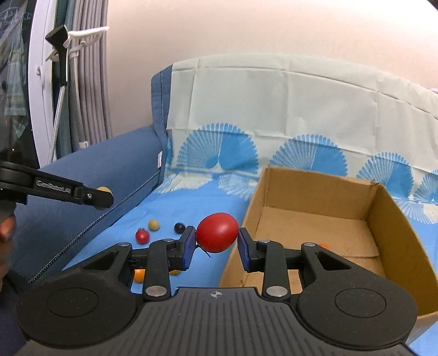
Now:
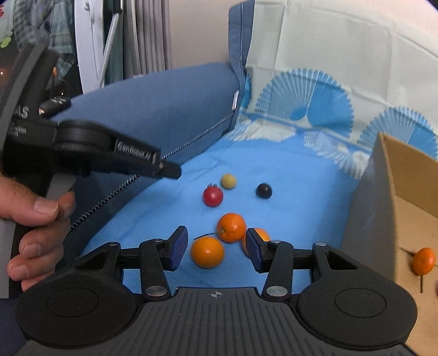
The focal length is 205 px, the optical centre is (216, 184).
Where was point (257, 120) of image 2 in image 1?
[180, 173]
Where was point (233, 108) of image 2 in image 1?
[159, 166]
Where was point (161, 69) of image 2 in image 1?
[102, 135]
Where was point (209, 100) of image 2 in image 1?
[137, 164]
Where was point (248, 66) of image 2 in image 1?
[168, 128]
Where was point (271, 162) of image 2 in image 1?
[188, 206]
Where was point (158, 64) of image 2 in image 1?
[99, 128]
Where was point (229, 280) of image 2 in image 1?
hidden
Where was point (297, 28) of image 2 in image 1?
[205, 88]
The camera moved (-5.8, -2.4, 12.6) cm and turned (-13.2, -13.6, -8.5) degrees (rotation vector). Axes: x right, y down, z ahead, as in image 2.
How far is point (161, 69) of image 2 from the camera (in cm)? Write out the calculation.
Same point in image 1: (102, 135)
Lens distortion: too large to triangulate
Estimated depth ≈ 82.3 cm
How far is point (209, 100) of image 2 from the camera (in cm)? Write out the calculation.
Same point in image 1: (137, 164)
Lens distortion: too large to triangulate
Estimated depth ≈ 42.9 cm
